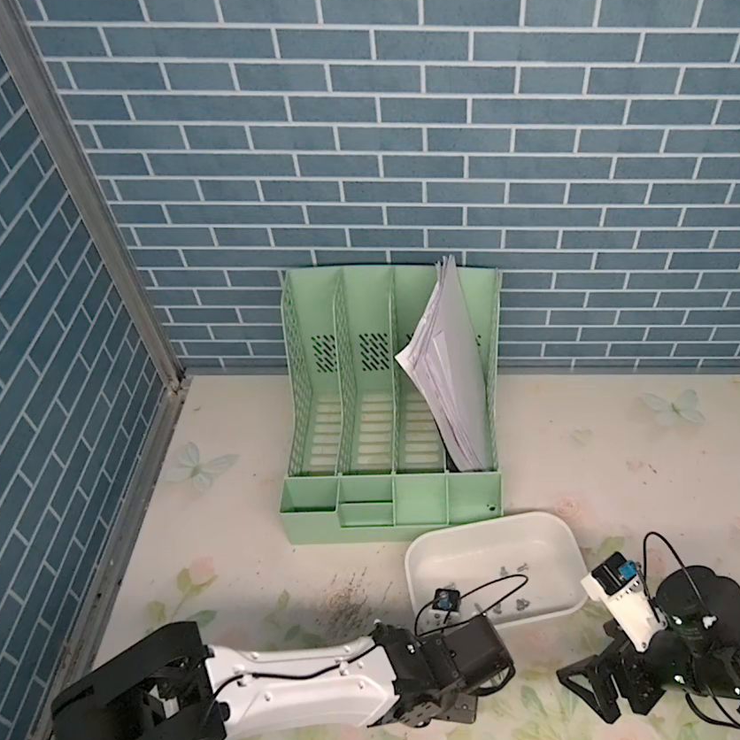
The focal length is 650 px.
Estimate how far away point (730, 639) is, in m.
0.549
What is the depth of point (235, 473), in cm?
108.2
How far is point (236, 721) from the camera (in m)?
0.452
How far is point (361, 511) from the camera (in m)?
0.976
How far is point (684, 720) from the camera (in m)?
0.838
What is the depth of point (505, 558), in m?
0.984
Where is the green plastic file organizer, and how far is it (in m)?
(365, 456), 1.104 m
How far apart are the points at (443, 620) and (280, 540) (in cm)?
35.1
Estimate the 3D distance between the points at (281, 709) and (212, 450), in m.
0.704
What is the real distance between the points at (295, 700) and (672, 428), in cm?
85.4
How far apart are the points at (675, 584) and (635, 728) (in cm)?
34.7
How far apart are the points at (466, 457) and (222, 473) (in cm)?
41.1
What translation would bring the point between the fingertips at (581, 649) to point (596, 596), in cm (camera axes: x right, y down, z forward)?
0.2, -7.8, -6.9
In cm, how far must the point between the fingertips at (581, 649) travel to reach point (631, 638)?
10.6
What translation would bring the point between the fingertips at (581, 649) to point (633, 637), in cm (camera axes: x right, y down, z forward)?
3.4, -4.2, -9.2
